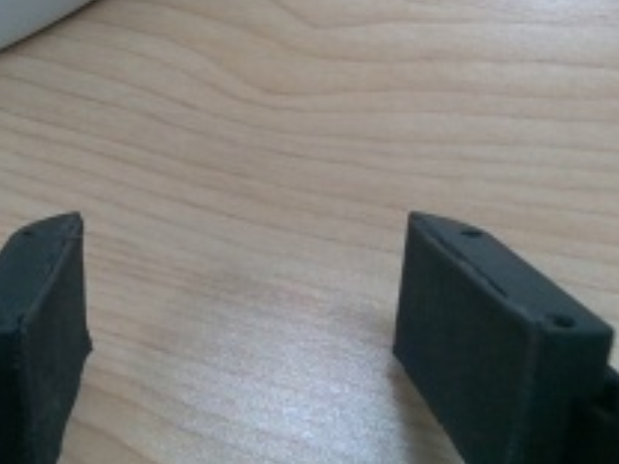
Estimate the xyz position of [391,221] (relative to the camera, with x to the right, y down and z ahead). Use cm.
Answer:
(1.5, -0.2, 13.2)

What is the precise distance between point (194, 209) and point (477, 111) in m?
0.064

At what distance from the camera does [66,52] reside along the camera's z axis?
0.159 meters

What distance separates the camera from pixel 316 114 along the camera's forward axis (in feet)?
0.482

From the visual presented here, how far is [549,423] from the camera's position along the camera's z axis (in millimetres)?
73

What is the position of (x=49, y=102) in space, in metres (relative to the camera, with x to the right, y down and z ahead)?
(-0.063, -0.032, 0.150)

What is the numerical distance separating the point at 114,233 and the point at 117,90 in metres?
0.042

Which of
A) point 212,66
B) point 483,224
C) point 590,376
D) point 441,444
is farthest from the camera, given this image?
point 212,66

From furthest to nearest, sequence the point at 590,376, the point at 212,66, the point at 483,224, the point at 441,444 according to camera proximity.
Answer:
the point at 212,66, the point at 483,224, the point at 441,444, the point at 590,376

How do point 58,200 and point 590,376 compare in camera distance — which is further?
point 58,200

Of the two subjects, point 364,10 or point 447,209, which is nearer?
point 447,209

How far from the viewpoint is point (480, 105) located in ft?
0.487

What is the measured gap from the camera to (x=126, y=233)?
129 millimetres

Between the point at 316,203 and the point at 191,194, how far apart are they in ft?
0.085

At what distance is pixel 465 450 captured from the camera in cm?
8.2

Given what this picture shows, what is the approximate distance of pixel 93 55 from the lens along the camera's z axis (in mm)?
158

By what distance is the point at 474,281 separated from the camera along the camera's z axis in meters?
0.079

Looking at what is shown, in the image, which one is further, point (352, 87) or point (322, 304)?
point (352, 87)

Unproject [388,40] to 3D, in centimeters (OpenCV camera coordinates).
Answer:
(1.8, -4.6, 16.0)

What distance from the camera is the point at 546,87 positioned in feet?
0.496

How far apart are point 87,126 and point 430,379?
0.314 ft

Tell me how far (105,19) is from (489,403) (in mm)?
138

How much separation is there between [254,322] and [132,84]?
0.070 meters
